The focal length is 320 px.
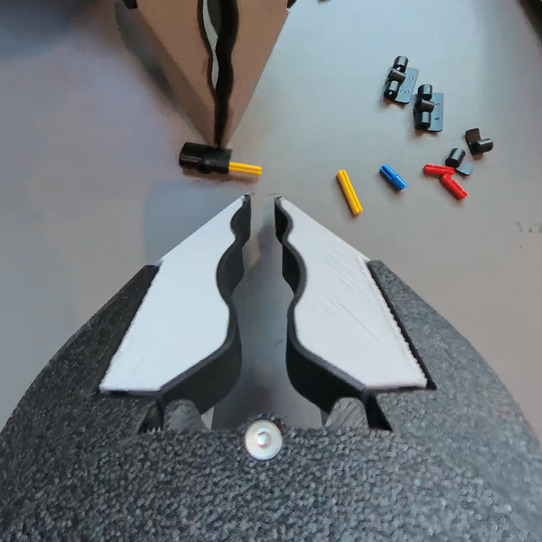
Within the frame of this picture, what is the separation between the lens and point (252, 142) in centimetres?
16.0

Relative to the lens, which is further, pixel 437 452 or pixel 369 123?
pixel 369 123

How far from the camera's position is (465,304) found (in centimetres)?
16.3

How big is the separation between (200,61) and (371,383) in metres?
0.123

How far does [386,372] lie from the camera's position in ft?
0.229

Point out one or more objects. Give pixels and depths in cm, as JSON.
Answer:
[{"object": "loose yellow axle", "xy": [349, 192], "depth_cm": 15.8}]

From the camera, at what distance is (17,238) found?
0.474 ft

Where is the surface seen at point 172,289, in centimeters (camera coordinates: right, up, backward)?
(-2.6, -0.4, -8.7)

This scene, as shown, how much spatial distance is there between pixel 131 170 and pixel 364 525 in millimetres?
157

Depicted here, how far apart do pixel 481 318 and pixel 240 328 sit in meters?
0.117

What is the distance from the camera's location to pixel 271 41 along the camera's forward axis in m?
0.119

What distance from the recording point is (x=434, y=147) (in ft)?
0.557

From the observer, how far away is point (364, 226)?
16.2 centimetres

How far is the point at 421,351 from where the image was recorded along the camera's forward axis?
74 mm

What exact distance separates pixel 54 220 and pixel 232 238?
0.324ft

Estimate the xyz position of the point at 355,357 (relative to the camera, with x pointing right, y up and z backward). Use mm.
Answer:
(18, -18, -72)
